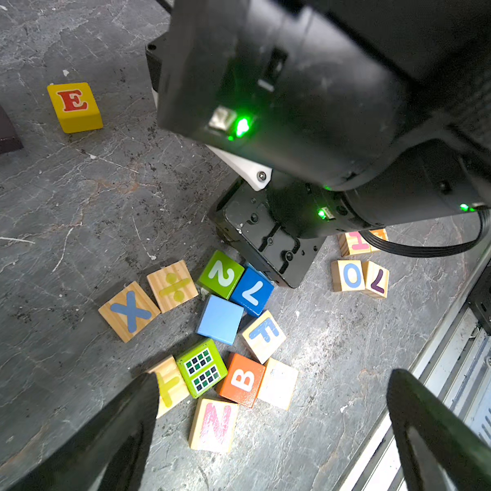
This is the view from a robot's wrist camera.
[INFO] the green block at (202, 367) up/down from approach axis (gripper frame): 8.5 cm down.
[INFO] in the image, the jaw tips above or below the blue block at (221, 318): Below.
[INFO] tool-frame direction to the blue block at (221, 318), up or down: Down.
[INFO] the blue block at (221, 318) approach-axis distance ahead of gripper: 10.7 cm.
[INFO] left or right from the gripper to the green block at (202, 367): Left.
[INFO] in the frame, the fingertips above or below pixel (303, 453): Above.
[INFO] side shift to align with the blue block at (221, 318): 4.2 cm left.
